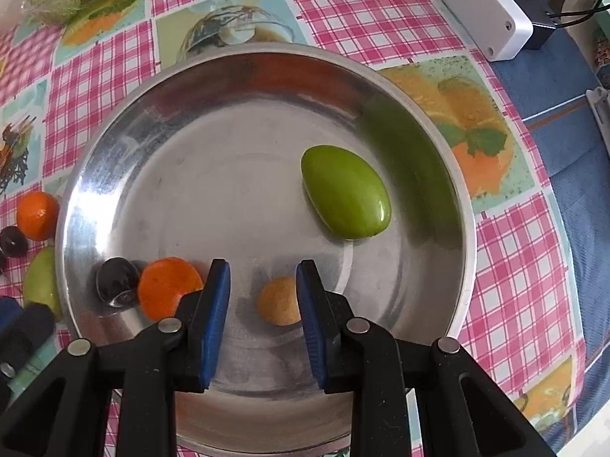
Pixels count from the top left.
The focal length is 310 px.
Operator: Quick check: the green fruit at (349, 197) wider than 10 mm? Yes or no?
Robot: yes
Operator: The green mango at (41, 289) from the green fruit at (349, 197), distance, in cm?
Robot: about 19.2 cm
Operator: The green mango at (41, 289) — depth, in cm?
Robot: about 15.0 cm
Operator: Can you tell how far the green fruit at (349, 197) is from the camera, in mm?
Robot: about 138 mm
